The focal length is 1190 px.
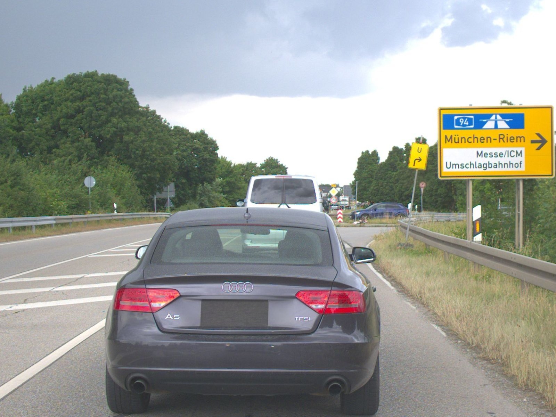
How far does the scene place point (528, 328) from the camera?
37.8 feet

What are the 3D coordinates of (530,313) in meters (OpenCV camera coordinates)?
(2.64, 1.09, 12.43)

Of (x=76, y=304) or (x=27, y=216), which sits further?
(x=27, y=216)

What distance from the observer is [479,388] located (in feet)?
30.8

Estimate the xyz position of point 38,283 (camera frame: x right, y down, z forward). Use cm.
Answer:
(-396, 124, 1975)

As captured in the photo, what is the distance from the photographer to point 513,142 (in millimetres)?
24612

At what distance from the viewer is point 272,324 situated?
696cm

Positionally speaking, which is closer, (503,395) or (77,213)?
(503,395)

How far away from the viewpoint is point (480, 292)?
15.6 metres

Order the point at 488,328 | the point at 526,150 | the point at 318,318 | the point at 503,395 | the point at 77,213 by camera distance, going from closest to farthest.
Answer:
the point at 318,318, the point at 503,395, the point at 488,328, the point at 526,150, the point at 77,213

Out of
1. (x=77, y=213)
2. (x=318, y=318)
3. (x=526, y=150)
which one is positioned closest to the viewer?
(x=318, y=318)

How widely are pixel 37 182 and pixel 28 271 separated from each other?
31.5 meters

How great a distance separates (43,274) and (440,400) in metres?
14.2

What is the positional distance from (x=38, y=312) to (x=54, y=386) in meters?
5.85

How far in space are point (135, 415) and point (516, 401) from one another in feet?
9.57

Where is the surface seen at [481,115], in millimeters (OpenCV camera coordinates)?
(4221, -1920, 24648)

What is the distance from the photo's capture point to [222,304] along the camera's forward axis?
7047 millimetres

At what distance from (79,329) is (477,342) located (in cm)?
443

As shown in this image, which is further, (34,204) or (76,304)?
(34,204)

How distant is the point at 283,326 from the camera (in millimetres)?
7099

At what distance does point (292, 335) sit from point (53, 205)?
47139mm

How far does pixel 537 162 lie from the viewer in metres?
24.6

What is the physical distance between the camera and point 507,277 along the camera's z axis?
17.5 metres
